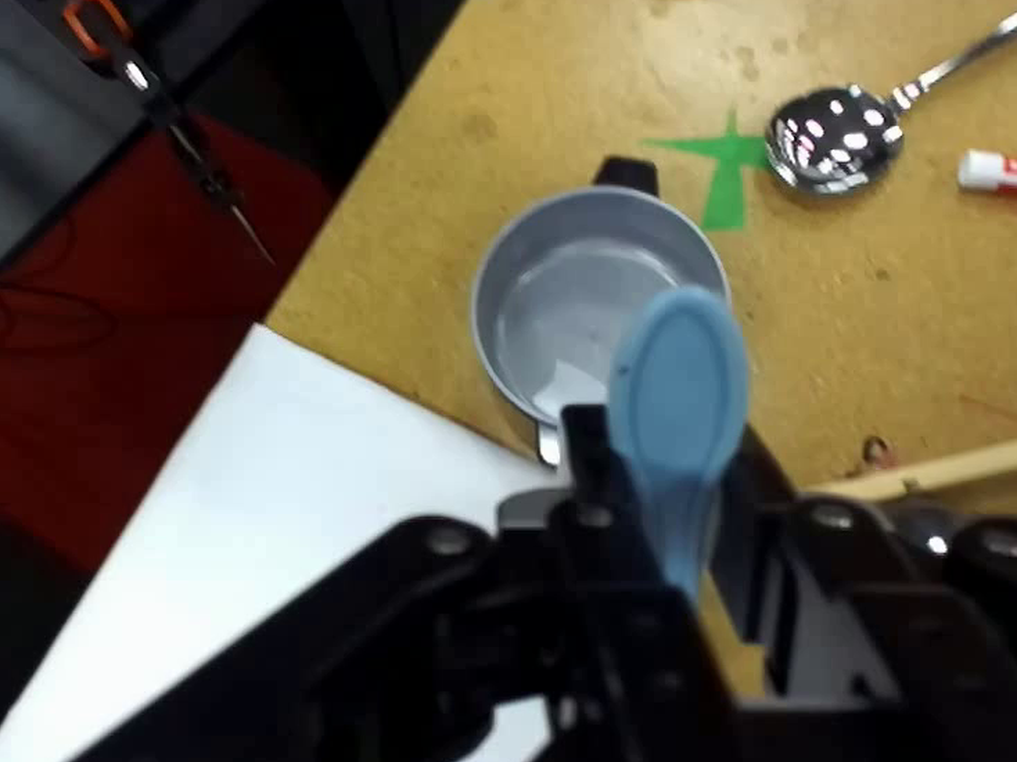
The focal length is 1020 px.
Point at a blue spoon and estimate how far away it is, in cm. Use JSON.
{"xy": [676, 391], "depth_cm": 15.6}
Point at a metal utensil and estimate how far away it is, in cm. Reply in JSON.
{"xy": [830, 130], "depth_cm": 52.9}
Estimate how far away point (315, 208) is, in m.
1.400
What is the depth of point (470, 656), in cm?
11.9
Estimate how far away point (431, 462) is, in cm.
52.4
